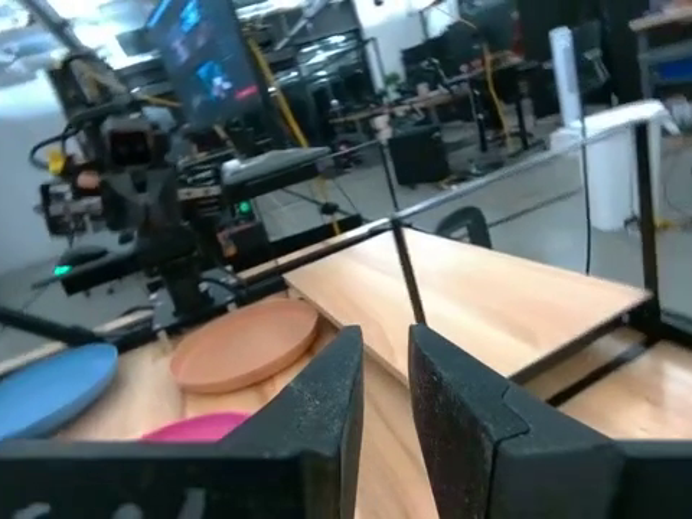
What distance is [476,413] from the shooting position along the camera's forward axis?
6.6 cm

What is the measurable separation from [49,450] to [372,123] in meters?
4.72

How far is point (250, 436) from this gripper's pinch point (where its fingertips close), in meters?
0.06

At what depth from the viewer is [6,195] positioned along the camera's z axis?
445.9cm

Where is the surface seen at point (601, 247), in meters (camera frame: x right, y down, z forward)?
(1.339, -0.064, 2.438)

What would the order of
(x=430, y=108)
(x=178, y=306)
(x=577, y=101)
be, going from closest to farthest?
1. (x=178, y=306)
2. (x=577, y=101)
3. (x=430, y=108)

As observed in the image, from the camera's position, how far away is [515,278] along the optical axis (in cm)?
44.6

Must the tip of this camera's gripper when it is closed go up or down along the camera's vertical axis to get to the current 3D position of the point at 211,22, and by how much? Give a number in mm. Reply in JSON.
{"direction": "up", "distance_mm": 607}

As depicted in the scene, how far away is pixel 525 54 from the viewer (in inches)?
166.68

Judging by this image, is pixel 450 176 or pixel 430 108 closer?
pixel 450 176

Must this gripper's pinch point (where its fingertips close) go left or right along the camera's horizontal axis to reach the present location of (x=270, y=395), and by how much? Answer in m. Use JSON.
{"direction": "left", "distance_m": 0.085}

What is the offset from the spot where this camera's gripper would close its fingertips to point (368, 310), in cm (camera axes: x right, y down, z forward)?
(1.2, 3.3, 37.1)

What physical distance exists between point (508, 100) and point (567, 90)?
66.6 centimetres

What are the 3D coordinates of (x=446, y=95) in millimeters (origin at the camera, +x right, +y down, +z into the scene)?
(938, -1535, 4391)

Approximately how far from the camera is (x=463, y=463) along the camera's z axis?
0.236 feet

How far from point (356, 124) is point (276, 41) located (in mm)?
1128

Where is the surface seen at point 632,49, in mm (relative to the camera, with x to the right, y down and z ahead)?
(2359, -1729, 3836)

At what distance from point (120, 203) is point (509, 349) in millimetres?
394

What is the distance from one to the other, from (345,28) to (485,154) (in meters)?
1.91

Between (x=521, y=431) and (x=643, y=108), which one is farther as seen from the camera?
(x=643, y=108)

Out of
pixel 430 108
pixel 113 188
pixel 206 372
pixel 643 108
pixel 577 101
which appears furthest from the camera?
pixel 430 108

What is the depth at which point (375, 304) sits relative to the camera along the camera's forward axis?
48.6 cm

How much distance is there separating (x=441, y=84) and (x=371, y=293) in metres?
4.40

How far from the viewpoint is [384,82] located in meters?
4.69

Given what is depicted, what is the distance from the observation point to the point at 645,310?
36.6 cm

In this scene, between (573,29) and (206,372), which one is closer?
(206,372)

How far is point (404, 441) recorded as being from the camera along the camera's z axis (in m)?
0.35
